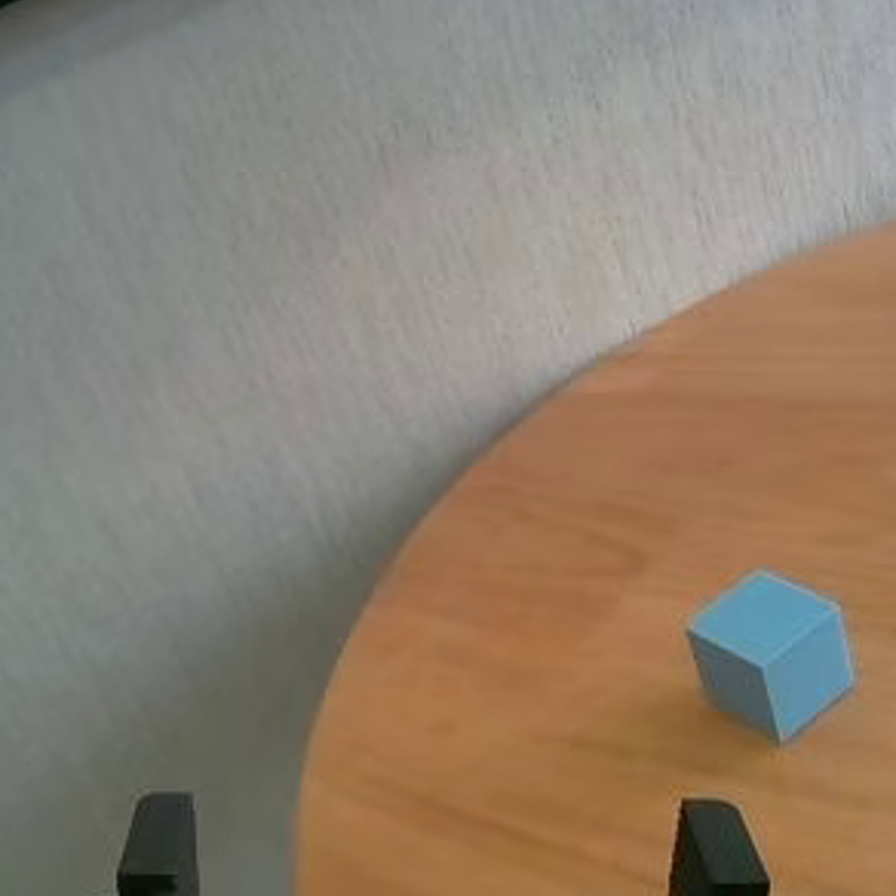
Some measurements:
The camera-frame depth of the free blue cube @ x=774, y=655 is 0.322 m.
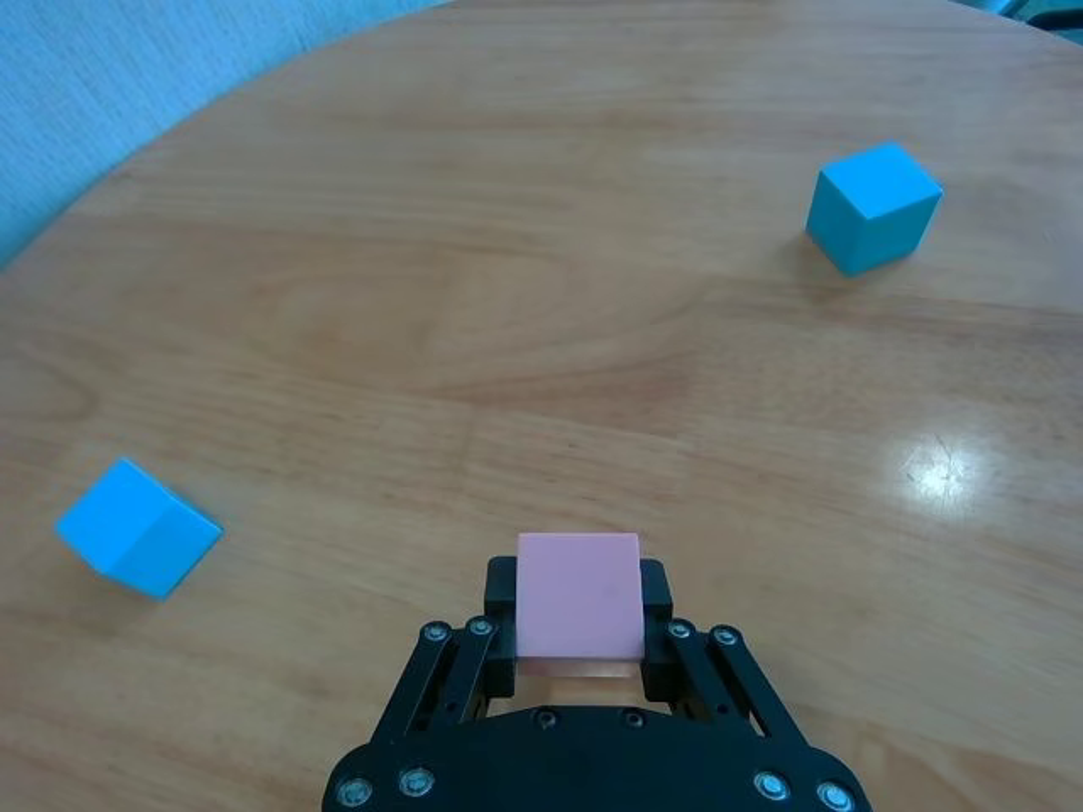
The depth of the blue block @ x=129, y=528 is 0.210 m.
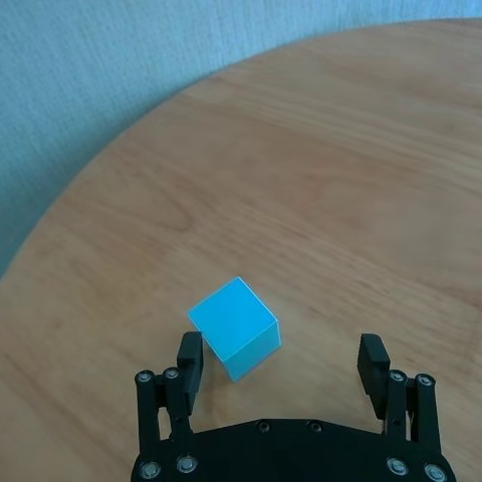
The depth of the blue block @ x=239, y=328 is 0.173 m.
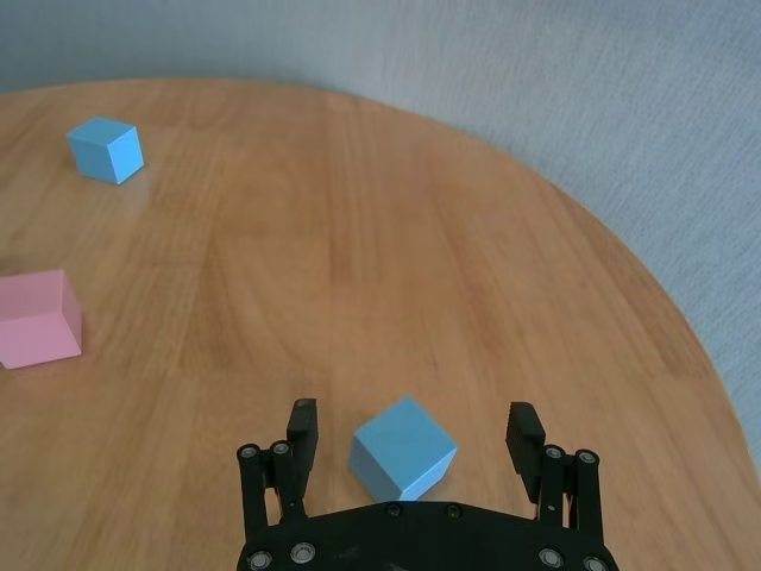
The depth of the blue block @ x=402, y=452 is 0.182 m.
